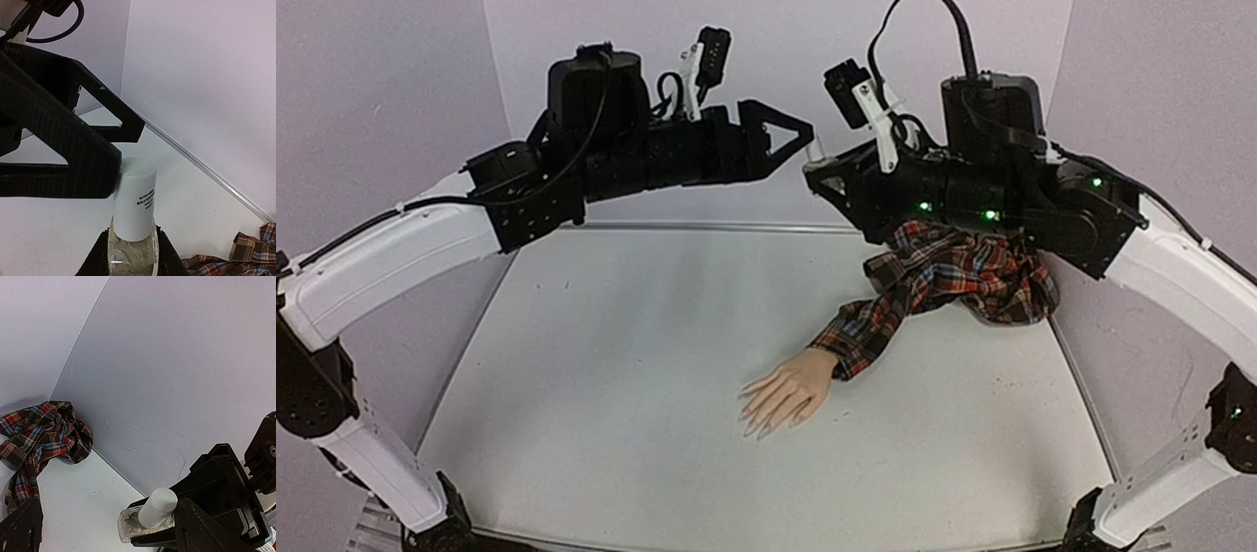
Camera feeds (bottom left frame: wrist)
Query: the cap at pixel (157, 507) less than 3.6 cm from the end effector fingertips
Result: yep
